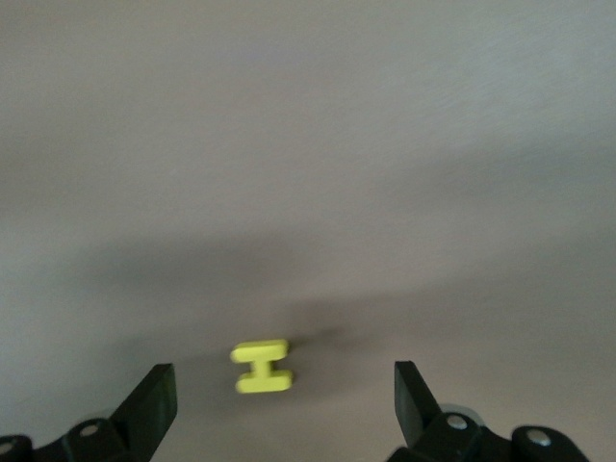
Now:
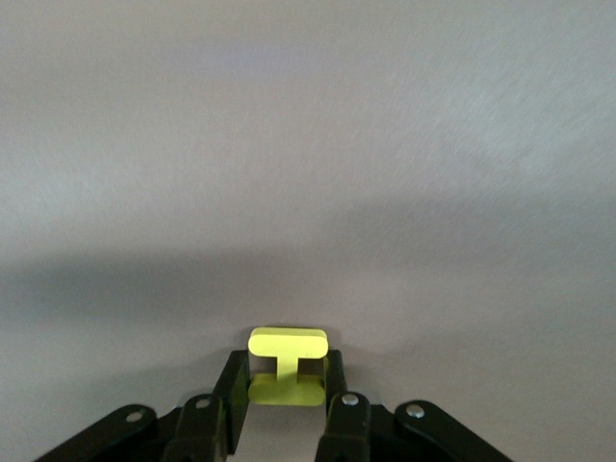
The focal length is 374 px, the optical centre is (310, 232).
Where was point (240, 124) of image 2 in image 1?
[206, 168]
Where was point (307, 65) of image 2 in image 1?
[250, 121]
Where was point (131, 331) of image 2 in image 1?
[146, 324]
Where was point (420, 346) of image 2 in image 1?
[354, 319]
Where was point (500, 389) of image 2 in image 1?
[414, 344]
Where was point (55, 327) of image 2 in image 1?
[91, 326]
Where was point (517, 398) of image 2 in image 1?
[427, 350]
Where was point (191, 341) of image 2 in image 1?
[189, 328]
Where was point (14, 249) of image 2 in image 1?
[55, 272]
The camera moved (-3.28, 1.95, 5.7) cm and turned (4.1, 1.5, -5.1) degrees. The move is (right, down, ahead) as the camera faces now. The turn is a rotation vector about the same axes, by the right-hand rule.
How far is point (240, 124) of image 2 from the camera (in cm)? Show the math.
Match in image 1: (206, 168)
Lens distortion: small
Corrected for the turn = (206, 168) rotated by (-4.1, -1.5, 5.1) degrees = (201, 185)
Shift in y = 185 - 124 = 61 px
Pixels from centre = 185 - 232 = -47 px
Depth = (focal length · move down - pixels from centre · move ahead) / shift = (374 · 1.95 - (-47) · 5.7) / 61 = (729.3 - (-267.9)) / 61 = 997.2 / 61 = 16.3 cm
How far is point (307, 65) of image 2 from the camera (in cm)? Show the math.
Match in image 1: (250, 121)
Lens distortion: small
Corrected for the turn = (250, 121) rotated by (-4.1, -1.5, 5.1) degrees = (250, 144)
Shift in y = 144 - 65 = 79 px
Pixels from centre = 144 - 232 = -88 px
Depth = (focal length · move down - pixels from centre · move ahead) / shift = (374 · 1.95 - (-88) · 5.7) / 79 = (729.3 - (-501.6)) / 79 = 1230.9 / 79 = 15.6 cm
